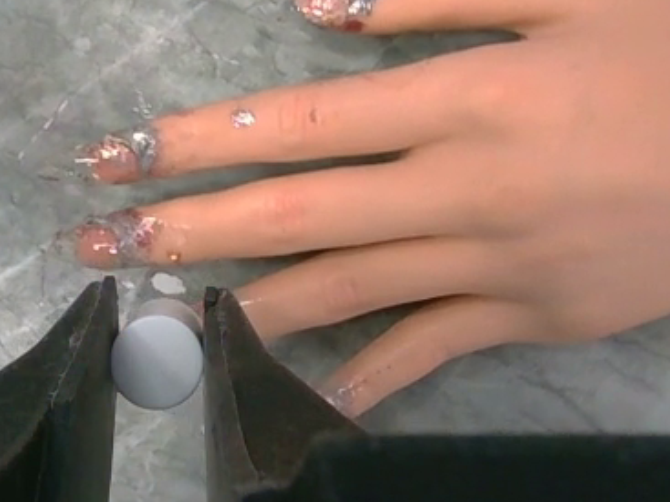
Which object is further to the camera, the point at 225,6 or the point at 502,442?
the point at 225,6

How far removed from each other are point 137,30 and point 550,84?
9.8 centimetres

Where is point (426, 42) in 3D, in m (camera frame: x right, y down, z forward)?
(0.021, -0.051, 0.197)

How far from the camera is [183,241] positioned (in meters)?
0.18

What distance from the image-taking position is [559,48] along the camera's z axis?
0.17m

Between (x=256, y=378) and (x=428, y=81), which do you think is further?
(x=428, y=81)

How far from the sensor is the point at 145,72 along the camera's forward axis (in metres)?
0.20

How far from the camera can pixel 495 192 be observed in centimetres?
17.2

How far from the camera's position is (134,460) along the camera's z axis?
20.3 centimetres

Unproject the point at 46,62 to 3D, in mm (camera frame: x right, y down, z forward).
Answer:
(-74, -48, 193)

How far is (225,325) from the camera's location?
0.384ft

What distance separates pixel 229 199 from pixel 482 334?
6.5 cm

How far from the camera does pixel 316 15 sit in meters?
0.18

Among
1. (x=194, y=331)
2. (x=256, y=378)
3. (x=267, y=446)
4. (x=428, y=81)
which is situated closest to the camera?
(x=267, y=446)

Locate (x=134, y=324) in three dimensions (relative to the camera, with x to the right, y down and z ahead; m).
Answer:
(-0.035, 0.013, 0.135)

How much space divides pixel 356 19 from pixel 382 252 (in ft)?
0.17

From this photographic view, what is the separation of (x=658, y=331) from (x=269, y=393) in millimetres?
143

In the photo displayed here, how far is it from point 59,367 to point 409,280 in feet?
0.33

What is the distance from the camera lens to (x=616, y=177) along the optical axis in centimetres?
16.9

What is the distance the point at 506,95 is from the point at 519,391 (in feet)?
0.25

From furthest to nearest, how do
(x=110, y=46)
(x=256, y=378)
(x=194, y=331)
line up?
(x=110, y=46), (x=194, y=331), (x=256, y=378)

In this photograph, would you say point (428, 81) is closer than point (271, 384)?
No

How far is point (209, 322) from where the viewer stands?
0.398 feet
